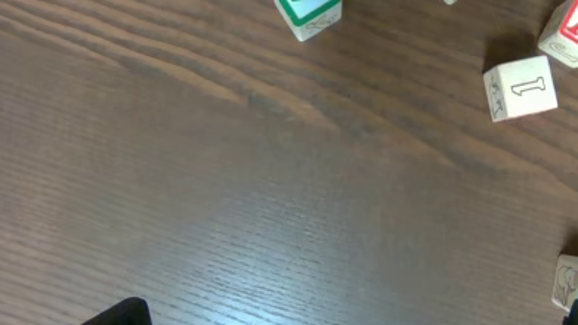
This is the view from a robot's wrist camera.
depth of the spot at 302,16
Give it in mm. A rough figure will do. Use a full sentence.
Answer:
From where the picture was taken, the spot at 302,16 is about 262 mm away.
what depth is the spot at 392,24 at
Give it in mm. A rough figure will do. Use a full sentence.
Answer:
Looking through the camera, the spot at 392,24 is about 287 mm away.
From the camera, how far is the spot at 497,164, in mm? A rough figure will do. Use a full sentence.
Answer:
The distance between the lens and the spot at 497,164 is 279 mm.
